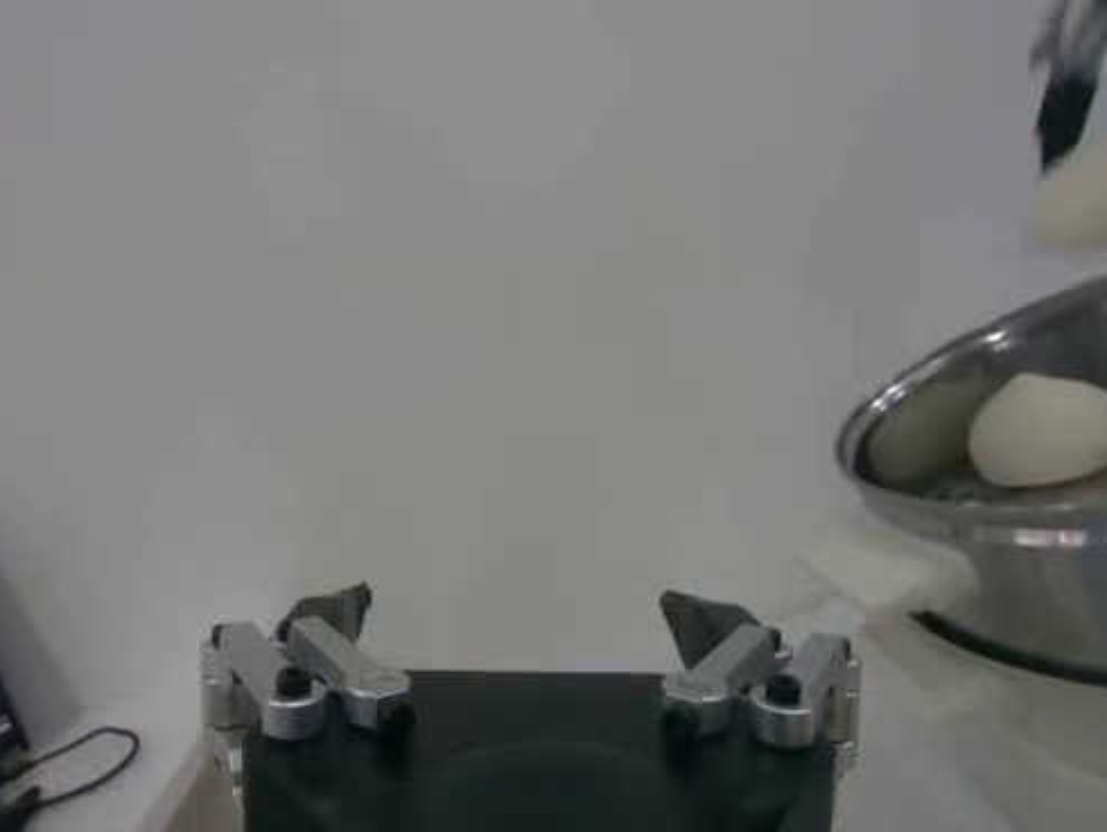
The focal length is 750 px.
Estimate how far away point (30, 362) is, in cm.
66.5
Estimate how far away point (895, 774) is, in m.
0.46
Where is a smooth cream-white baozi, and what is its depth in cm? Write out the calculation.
Pixel: (1051, 432)
Opposite edges: (1052, 378), (1052, 484)
Span in pixels = 484 - 378 = 106 px
True span ≈ 6.0 cm
Distance = focal length * true span / span in pixels = 750 * 6.0 / 106 = 42.5 cm
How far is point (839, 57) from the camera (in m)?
0.60
